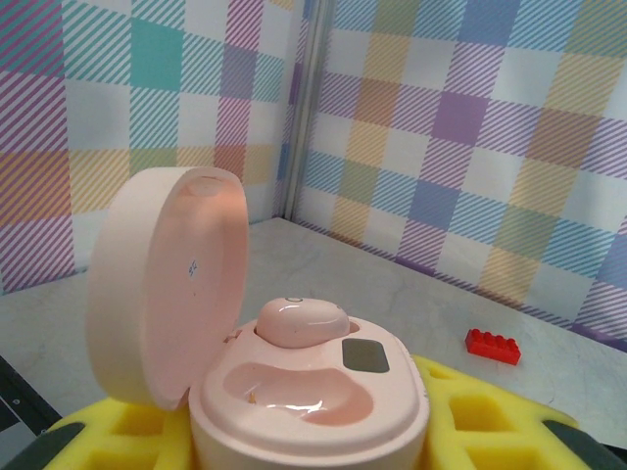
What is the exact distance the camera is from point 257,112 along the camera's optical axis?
781 millimetres

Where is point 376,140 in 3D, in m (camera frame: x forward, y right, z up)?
(0.832, 0.149, 0.207)

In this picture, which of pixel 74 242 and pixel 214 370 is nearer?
pixel 214 370

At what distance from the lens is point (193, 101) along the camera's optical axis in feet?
2.095

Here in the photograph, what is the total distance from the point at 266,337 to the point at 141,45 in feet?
1.904

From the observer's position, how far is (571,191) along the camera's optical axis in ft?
2.182

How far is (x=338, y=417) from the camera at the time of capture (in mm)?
57

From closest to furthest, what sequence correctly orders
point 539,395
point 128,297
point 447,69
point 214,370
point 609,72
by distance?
point 128,297 → point 214,370 → point 539,395 → point 609,72 → point 447,69

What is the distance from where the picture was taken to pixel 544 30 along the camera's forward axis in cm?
64.0

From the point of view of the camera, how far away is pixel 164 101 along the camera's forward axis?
591mm

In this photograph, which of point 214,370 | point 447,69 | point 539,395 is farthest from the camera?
point 447,69

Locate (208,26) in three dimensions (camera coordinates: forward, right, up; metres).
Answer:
(0.613, -0.160, 0.337)

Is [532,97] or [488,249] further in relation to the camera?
[488,249]

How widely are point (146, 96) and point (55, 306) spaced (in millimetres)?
316

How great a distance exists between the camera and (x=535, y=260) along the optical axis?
71.6 cm

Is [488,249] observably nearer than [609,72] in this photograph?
No

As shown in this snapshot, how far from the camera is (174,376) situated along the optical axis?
2.42 inches

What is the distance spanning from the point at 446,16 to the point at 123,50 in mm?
566

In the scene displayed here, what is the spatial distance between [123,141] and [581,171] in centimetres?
74.3

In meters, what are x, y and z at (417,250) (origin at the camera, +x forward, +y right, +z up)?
(0.833, 0.238, -0.030)

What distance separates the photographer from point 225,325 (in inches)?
3.50

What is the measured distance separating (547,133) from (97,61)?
0.714 meters

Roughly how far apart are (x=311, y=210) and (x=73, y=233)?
54.2 cm
